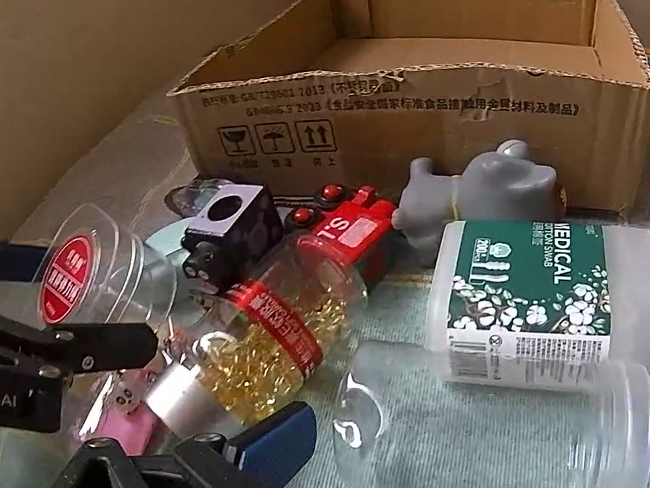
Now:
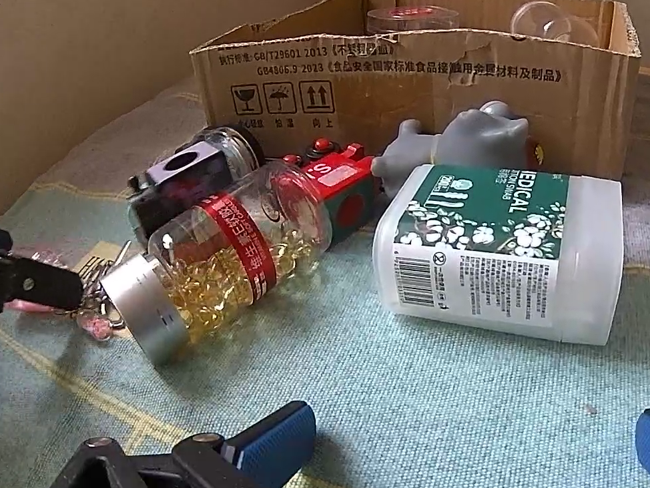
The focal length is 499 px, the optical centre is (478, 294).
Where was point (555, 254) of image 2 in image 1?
[607, 330]
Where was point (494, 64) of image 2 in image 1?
[509, 99]
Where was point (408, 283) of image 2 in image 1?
[463, 362]
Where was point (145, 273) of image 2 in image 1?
[190, 383]
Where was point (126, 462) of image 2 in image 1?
on the gripper
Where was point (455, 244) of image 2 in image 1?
[510, 327]
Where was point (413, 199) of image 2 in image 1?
[456, 273]
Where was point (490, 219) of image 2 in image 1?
[539, 295]
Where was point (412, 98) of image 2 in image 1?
[420, 133]
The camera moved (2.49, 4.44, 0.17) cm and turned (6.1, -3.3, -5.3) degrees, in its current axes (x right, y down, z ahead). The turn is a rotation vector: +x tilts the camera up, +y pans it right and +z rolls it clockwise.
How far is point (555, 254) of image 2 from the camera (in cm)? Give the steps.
In image 1: (607, 330)
Lens distortion: small
With the camera's turn undone = (607, 330) rotated by (-6.1, 3.3, 5.3) degrees = (634, 399)
Disparity in y = 399 - 254 = 145 px
Pixels from centre = 399 - 294 = 105 px
Depth = (focal length * move down - pixels from centre * move ahead) / disparity = (499 * 4.44 - 105 * 0.17) / 145 = (2215.56 - 17.85) / 145 = 2197.71 / 145 = 15.2 cm
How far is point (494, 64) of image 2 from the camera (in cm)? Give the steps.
In image 1: (509, 99)
Lens distortion: too large to triangulate
Estimated depth ≈ 21.2 cm
